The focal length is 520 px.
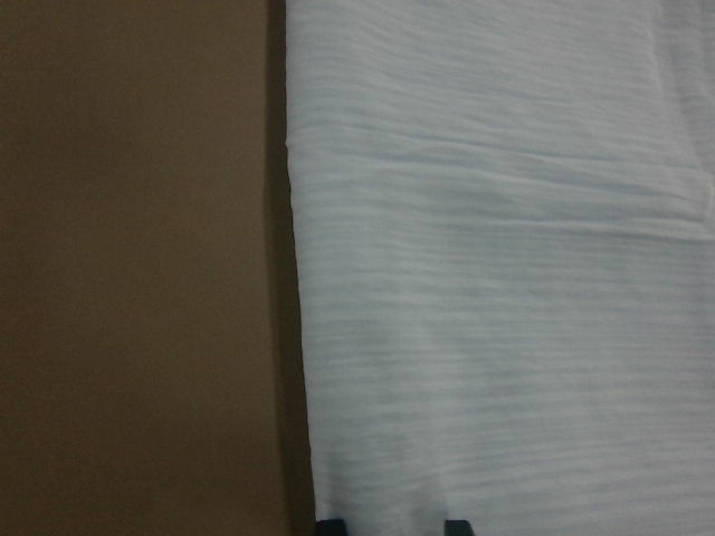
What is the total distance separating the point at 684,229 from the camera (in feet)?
0.715

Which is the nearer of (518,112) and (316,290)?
(316,290)

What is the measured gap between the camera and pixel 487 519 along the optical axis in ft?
0.559

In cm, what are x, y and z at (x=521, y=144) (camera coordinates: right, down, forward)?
(6.5, -5.1, 20.8)

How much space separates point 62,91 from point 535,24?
191mm

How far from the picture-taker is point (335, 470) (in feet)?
0.529

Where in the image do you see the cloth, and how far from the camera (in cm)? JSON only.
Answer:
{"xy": [503, 279], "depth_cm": 19.3}

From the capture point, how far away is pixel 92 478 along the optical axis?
0.150 metres

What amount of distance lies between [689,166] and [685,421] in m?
0.109

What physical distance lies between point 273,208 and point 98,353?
0.236 ft

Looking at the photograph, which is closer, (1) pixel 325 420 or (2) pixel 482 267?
(1) pixel 325 420

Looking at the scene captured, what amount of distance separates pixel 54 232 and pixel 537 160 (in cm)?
17.7

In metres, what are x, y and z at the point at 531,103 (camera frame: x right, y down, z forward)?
(0.071, -0.069, 0.214)

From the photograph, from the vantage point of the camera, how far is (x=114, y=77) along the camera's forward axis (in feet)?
0.590

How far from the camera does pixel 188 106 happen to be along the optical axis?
0.183 m

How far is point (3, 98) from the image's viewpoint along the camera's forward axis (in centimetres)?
17.1

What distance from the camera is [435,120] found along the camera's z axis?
0.201m

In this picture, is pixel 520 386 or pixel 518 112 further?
pixel 518 112
